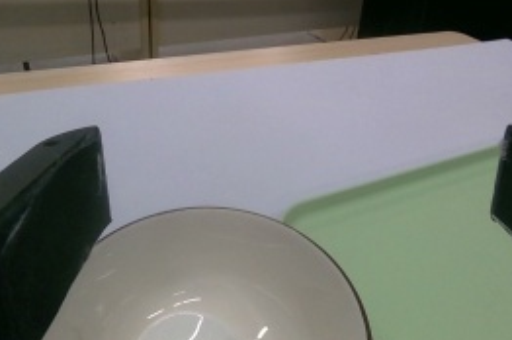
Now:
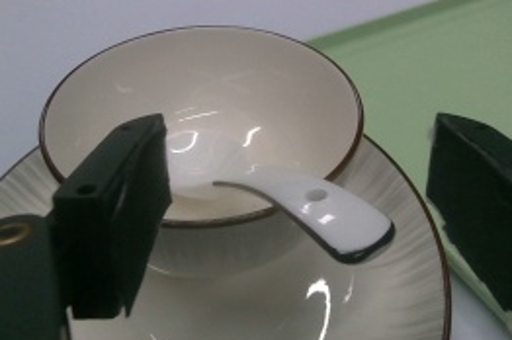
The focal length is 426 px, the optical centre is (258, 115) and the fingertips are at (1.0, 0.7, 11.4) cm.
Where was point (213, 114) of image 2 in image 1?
[217, 302]
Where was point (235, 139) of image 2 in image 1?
[237, 335]
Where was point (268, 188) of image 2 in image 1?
out of view
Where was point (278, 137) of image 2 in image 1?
[285, 338]
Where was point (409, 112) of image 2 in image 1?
[411, 294]
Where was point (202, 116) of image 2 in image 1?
[204, 303]
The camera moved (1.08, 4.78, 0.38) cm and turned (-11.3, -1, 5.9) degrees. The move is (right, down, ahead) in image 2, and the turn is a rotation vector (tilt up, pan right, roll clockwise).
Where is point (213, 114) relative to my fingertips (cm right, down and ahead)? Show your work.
Same point in image 1: (217, 302)
Lens distortion: small
Corrected for the turn = (217, 302) rotated by (11.3, 1, -5.9) degrees = (241, 211)
Disparity in y = 211 − 114 = 97 px
Pixels from centre = 211 − 115 = 96 px
Depth = (focal length × move down − pixels from centre × move ahead) ÷ disparity = (426 × 4.78 − 96 × 0.38) ÷ 97 = (2036.28 − 36.48) ÷ 97 = 1999.8 ÷ 97 = 20.6 cm
Right of the camera = (x − centre x) × depth ÷ focal length = (213 − 258) × 20.6 ÷ 426 = -2.2 cm
Down from the camera = (y − centre y) × depth ÷ focal length = (114 − 115) × 20.6 ÷ 426 = 0.0 cm
From the fingertips = (right, down, depth) − fingertips = (-2.2, 0.0, 20.6) − (1.0, 0.7, 11.4) = (-3.2, -0.7, 9.2) cm
If I closed now, would that point be between the fingertips? no
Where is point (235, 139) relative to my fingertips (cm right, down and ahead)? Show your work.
Same point in image 1: (237, 335)
Lens distortion: small
Corrected for the turn = (237, 335) rotated by (11.3, 1, -5.9) degrees = (263, 238)
Disparity in y = 238 − 139 = 99 px
Pixels from centre = 238 − 115 = 123 px
Depth = (focal length × move down − pixels from centre × move ahead) ÷ disparity = (426 × 4.78 − 123 × 0.38) ÷ 99 = (2036.28 − 46.74) ÷ 99 = 1989.54 ÷ 99 = 20.1 cm
Right of the camera = (x − centre x) × depth ÷ focal length = (235 − 258) × 20.1 ÷ 426 = -1.1 cm
Down from the camera = (y − centre y) × depth ÷ focal length = (139 − 115) × 20.1 ÷ 426 = 1.1 cm
From the fingertips = (right, down, depth) − fingertips = (-1.1, 1.1, 20.1) − (1.0, 0.7, 11.4) = (-2.1, 0.4, 8.7) cm
If I closed now, would that point be between the fingertips? no
